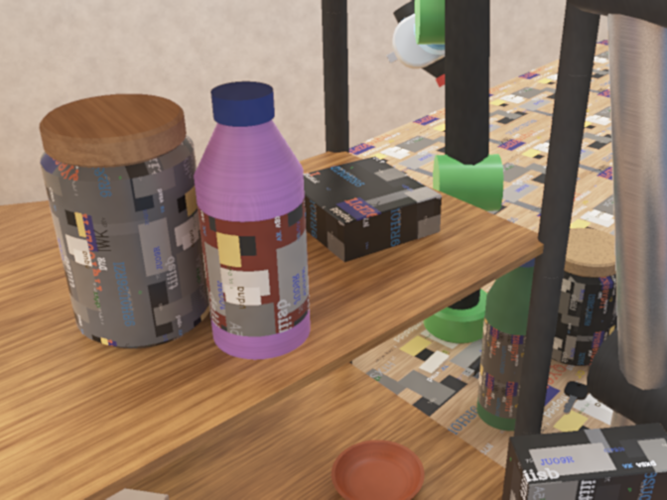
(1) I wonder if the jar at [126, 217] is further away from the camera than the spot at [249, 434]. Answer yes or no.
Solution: no
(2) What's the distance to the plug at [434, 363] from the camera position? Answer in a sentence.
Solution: It's 78.5 cm away.
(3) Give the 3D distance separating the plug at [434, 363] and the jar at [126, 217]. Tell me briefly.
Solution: Just about 46.4 cm.
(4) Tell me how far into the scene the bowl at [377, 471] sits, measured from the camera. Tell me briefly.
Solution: 65.2 cm.
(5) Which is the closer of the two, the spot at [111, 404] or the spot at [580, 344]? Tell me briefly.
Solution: Should be the spot at [111, 404].
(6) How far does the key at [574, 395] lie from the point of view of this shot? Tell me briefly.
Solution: Maybe 73.9 cm.
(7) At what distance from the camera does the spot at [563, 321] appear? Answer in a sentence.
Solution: I'd estimate 75.9 cm.
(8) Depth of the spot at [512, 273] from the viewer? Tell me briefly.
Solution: Roughly 64.3 cm.
